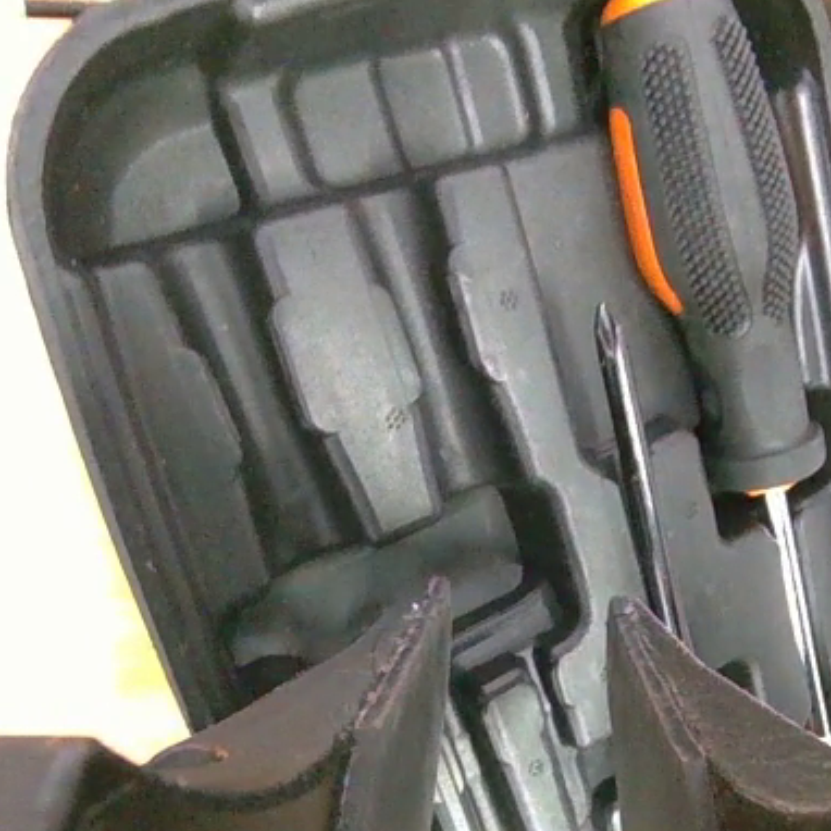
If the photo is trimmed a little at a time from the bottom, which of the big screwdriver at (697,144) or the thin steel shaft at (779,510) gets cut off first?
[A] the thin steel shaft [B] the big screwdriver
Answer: A
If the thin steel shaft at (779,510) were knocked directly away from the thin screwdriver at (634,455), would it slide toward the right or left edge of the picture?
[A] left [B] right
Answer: B
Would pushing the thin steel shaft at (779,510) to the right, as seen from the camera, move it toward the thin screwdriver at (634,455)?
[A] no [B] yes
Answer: A
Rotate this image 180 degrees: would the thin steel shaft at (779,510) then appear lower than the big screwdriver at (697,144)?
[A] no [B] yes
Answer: A
